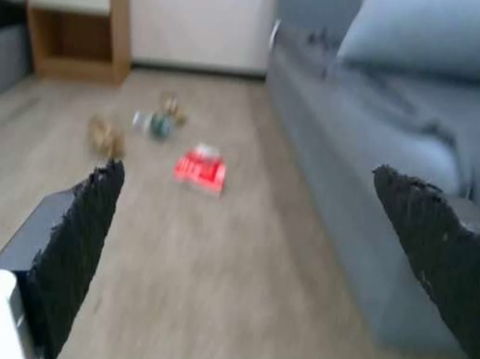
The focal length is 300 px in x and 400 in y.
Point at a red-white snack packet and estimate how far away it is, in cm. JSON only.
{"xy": [201, 167], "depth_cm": 93.0}
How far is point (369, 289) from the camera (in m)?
0.562
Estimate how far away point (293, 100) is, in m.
1.099
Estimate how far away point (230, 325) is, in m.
0.567
